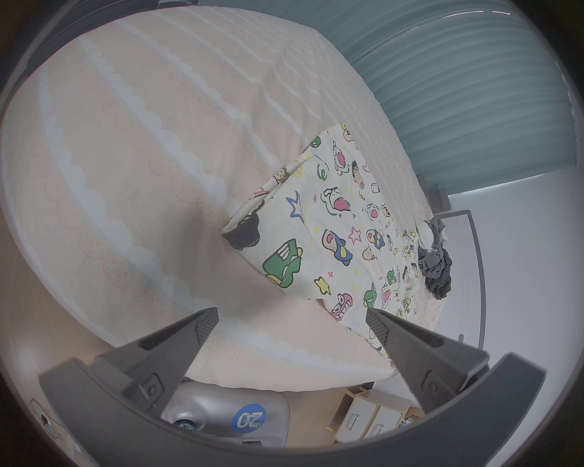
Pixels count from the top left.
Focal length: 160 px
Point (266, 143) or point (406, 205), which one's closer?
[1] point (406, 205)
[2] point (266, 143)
[2]
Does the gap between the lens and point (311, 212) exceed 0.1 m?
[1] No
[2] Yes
[2]
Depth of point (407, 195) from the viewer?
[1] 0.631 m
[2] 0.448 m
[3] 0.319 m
[1]
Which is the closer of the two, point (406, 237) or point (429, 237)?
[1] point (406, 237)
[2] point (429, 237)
[1]
